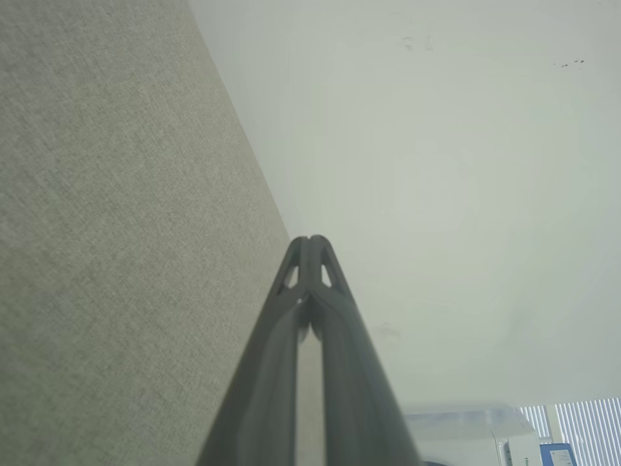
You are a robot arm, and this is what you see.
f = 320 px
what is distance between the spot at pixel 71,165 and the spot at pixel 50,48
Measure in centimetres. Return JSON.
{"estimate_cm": 6.3}
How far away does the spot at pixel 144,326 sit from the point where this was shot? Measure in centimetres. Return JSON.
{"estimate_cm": 18.7}
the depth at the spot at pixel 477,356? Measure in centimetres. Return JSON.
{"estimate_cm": 92.9}
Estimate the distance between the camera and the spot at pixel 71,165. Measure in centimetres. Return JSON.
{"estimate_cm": 16.1}
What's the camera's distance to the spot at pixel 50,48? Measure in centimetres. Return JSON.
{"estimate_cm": 16.0}
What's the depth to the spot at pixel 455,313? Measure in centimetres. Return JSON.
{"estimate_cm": 83.5}
